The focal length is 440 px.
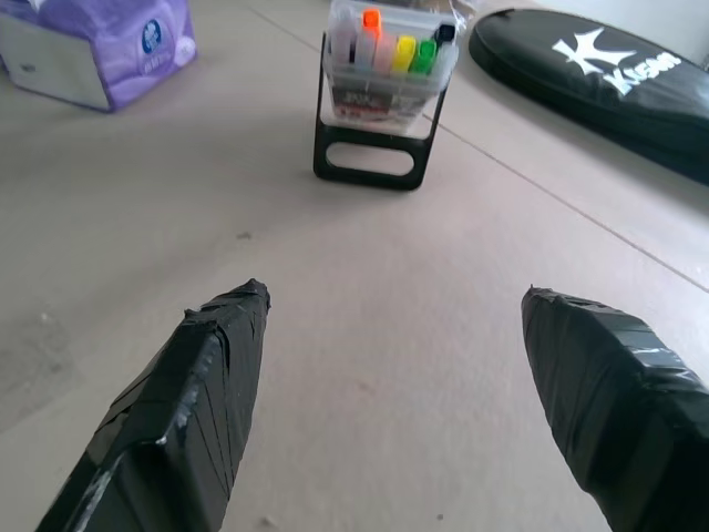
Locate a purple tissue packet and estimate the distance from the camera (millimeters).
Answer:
[101,45], 282 millimeters

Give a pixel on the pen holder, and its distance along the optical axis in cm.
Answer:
[382,78], 24.4 cm

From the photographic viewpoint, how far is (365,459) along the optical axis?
0.586 feet

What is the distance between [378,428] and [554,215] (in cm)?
19.6

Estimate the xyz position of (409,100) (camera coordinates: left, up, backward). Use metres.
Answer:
(-0.036, 0.099, -0.256)

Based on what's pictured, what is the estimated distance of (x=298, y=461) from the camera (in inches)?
6.88

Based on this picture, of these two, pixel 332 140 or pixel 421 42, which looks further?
pixel 332 140

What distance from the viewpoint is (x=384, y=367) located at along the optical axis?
8.18 inches

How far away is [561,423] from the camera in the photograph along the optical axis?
8.2 centimetres

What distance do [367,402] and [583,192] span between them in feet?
0.76

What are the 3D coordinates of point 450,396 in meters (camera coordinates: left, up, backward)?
(-0.047, -0.060, -0.202)

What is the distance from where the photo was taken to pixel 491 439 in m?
0.19

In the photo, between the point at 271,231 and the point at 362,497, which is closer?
the point at 362,497

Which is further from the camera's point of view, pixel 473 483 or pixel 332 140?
pixel 332 140

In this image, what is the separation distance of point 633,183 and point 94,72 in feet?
1.31

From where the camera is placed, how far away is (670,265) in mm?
277

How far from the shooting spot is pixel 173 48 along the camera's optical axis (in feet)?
1.14

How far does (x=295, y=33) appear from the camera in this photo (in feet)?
1.41
